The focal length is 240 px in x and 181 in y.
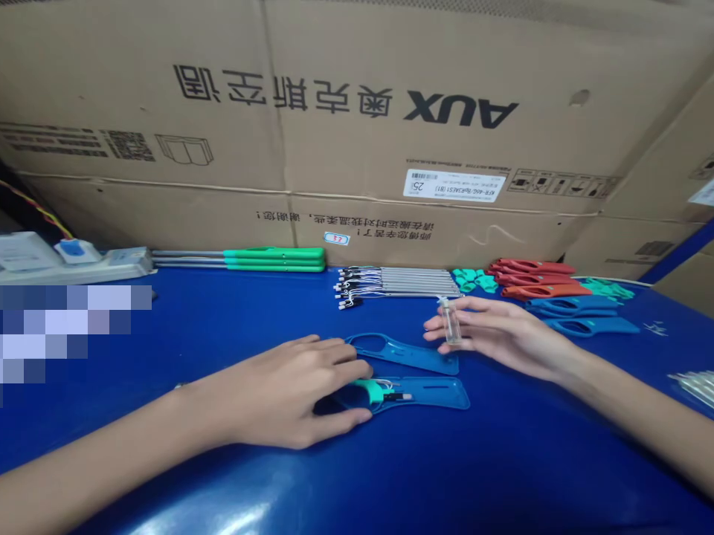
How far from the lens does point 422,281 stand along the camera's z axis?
41.0 centimetres

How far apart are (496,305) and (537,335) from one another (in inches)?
2.16

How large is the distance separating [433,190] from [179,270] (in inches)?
17.34

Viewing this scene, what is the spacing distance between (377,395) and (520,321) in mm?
155

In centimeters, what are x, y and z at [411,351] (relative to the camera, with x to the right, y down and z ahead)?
(6.7, 13.1, 27.5)

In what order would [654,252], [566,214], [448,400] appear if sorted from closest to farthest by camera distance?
[448,400]
[566,214]
[654,252]

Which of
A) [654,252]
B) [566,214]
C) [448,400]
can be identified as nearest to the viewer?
[448,400]

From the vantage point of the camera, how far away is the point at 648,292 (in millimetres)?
432

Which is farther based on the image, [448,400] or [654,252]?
[654,252]

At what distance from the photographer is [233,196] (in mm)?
378

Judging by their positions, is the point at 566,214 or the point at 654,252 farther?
the point at 654,252

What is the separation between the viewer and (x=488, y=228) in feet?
1.271

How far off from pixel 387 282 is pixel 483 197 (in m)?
0.231

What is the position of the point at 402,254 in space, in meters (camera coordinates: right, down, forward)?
(0.088, -0.031, 0.439)

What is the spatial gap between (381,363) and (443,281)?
22.7 centimetres

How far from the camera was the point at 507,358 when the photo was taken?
0.223 meters

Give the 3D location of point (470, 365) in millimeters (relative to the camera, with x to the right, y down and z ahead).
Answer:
(130, 147, 257)

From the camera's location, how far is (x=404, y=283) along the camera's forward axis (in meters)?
0.403

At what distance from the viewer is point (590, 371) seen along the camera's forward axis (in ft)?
0.584

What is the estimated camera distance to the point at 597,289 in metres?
0.417

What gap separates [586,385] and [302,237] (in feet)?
1.389

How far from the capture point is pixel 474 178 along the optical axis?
1.078ft
